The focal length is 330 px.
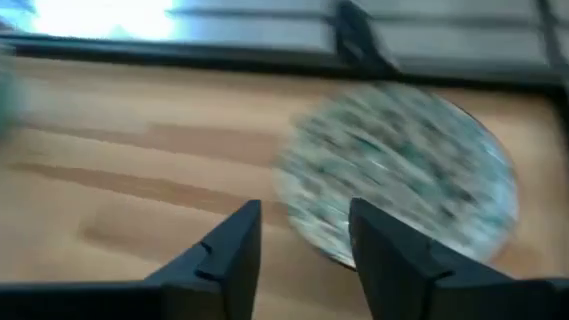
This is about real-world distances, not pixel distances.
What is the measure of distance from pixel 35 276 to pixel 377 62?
32.9 centimetres

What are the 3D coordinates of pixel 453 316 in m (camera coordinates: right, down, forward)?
(0.028, 0.026, 0.053)

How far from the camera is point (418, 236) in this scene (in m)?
0.08

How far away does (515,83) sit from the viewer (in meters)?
0.27

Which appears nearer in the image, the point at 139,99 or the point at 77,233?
the point at 77,233

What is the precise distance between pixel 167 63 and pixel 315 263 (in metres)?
0.29

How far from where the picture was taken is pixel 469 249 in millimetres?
177

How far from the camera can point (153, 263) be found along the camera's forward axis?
0.24 m

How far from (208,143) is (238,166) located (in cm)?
4.3

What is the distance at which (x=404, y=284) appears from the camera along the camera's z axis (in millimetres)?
69

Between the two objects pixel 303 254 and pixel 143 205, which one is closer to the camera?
pixel 303 254

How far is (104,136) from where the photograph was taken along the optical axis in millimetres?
328

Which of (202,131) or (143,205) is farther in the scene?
(202,131)

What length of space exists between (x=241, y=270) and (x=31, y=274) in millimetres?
269

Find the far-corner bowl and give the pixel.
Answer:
[397,186]

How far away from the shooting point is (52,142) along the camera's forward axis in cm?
33.5

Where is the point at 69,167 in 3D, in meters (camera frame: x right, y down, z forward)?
(-0.211, 0.007, 0.311)

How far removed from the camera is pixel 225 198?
264mm
